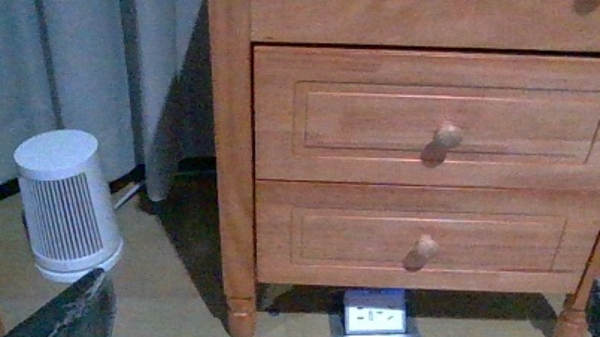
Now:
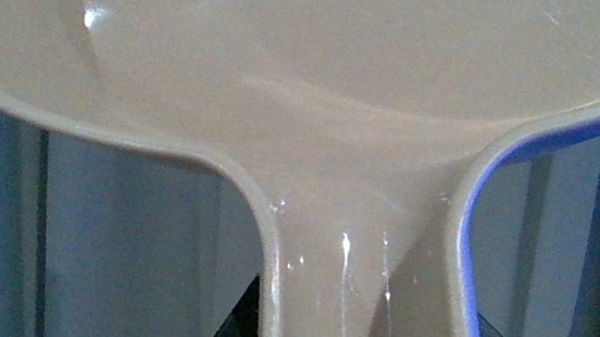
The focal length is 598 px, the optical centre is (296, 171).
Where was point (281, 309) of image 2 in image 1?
moved
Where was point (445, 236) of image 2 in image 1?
moved
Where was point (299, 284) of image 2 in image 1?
moved
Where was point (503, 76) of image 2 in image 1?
out of view
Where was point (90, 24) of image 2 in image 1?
out of view
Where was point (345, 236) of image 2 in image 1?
out of view
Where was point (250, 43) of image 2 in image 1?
out of view
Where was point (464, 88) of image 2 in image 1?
out of view
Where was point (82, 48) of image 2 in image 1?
out of view
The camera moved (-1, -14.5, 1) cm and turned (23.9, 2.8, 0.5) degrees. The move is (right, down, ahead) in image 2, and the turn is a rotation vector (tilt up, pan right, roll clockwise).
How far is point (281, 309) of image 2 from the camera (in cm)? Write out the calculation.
Same point in image 1: it moved, so can't triangulate
Depth ≈ 7.8 cm
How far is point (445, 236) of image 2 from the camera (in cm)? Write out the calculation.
Same point in image 1: it moved, so can't triangulate
Depth ≈ 7.7 cm
